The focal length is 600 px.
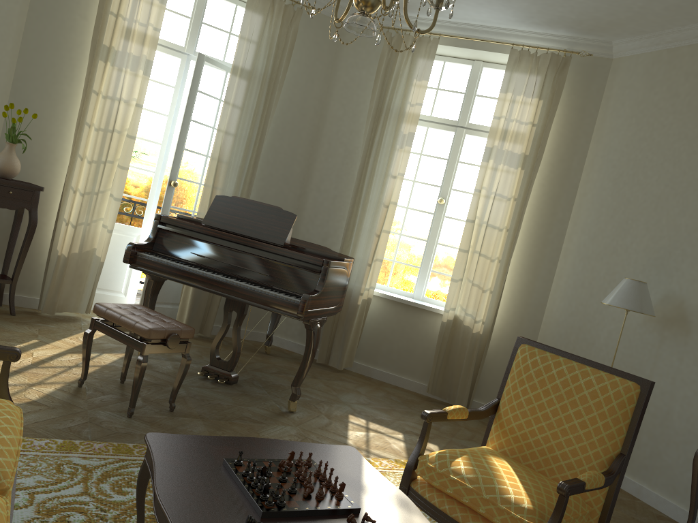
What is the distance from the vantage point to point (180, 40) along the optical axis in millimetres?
5994

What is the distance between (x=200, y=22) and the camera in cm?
603

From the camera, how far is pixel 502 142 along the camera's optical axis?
18.4 feet

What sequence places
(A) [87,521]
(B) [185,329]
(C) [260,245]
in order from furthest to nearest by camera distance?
1. (C) [260,245]
2. (B) [185,329]
3. (A) [87,521]

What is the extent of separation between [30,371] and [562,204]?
14.9ft

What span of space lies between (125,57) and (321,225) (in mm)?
2434

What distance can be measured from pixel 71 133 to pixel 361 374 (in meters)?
3.56

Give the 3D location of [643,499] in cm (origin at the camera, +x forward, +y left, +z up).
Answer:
(440, -214, -173)

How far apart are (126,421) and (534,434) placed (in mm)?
2274

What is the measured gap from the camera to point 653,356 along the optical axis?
4575 mm

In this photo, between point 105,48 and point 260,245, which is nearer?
point 260,245

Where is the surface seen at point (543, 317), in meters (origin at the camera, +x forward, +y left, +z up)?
(5.62, -1.81, -0.52)

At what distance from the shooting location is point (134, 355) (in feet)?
15.9

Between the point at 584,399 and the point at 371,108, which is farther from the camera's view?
the point at 371,108

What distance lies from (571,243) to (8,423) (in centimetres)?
481

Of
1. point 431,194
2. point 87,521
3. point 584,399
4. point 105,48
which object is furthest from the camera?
point 431,194

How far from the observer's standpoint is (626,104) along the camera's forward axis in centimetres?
527

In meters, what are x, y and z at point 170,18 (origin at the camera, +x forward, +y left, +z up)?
(5.92, 1.75, 2.39)

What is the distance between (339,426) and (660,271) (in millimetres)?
2725

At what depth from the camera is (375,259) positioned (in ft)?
19.6

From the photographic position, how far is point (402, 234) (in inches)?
252

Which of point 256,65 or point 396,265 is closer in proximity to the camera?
point 256,65

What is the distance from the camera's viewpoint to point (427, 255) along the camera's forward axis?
628 cm
